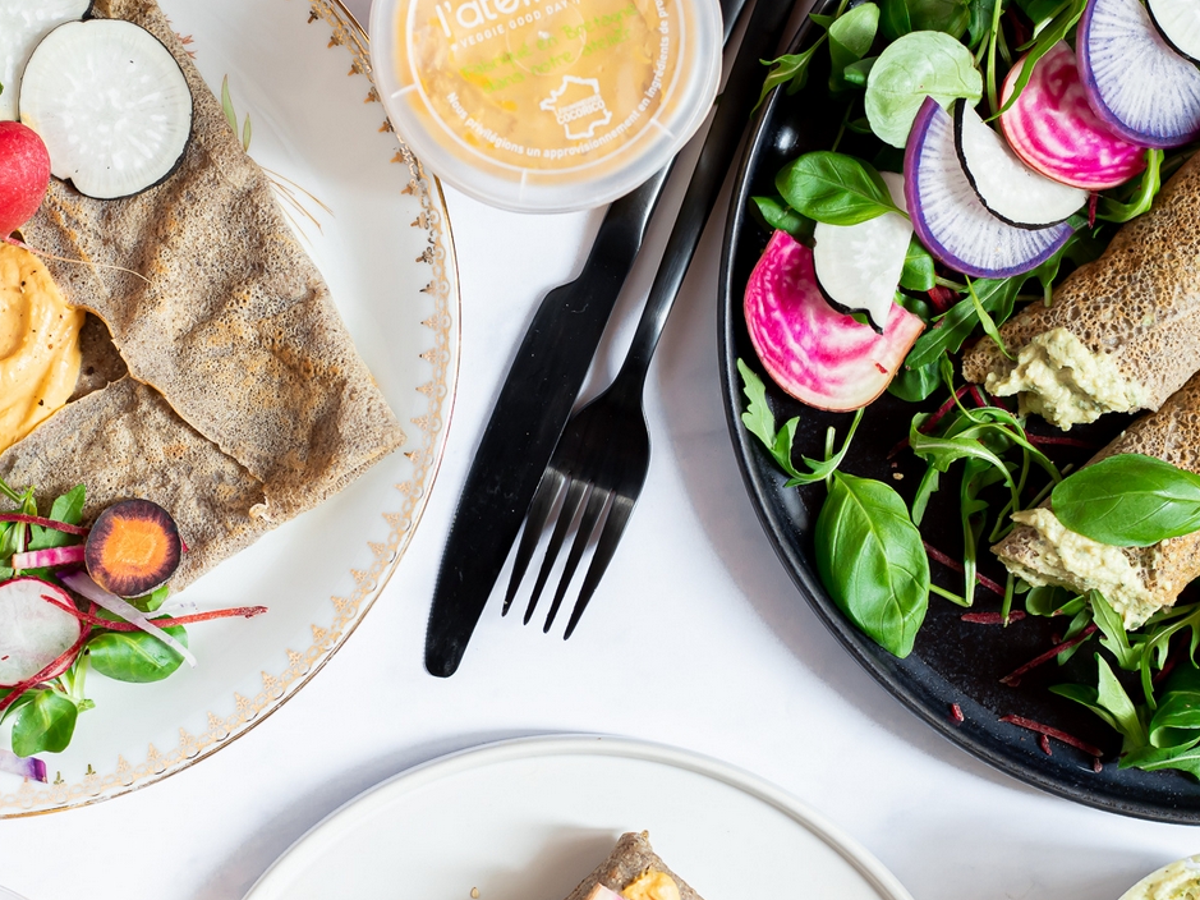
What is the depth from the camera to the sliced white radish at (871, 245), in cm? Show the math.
Edges: (886, 173), (848, 310)
Real size across the line of sight ≈ 4.0 cm
Size in pixels = √((886 - 848)² + (310 - 173)²) = 142 px
Focal length ≈ 2930 px
Depth = focal length × real size / size in pixels = 2930 × 4.0 / 142 = 82.5 cm
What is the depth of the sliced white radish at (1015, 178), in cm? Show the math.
Edges: (958, 115), (1081, 207)
Real size across the line of sight ≈ 4.4 cm
Size in pixels = √((1081 - 958)² + (207 - 115)²) = 154 px
Depth = focal length × real size / size in pixels = 2930 × 4.4 / 154 = 83.7 cm
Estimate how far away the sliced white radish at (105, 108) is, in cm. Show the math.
Edges: (105, 18), (105, 199)
Real size across the line of sight ≈ 5.1 cm
Size in pixels = 199 - 18 = 181 px
Depth = focal length × real size / size in pixels = 2930 × 5.1 / 181 = 82.6 cm
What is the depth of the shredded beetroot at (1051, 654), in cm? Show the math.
Edges: (1006, 684), (1093, 626)
Real size across the line of sight ≈ 3.1 cm
Size in pixels = √((1093 - 1006)² + (684 - 626)²) = 105 px
Depth = focal length × real size / size in pixels = 2930 × 3.1 / 105 = 86.5 cm
